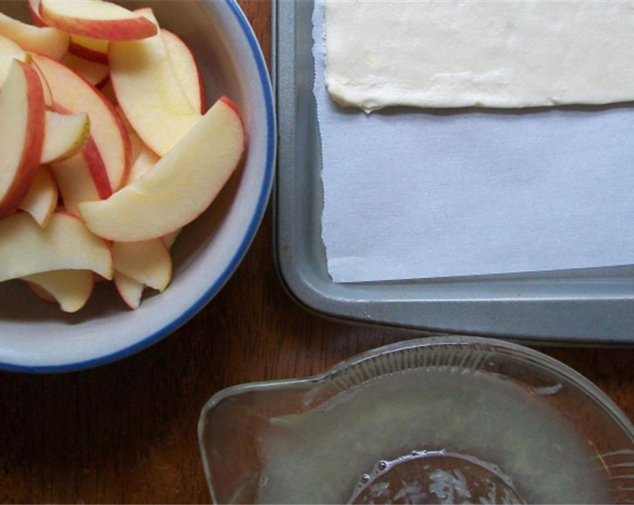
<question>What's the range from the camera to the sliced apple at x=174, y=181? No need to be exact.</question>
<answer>42 centimetres.</answer>
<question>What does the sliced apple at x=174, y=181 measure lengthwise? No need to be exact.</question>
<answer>7 centimetres.</answer>
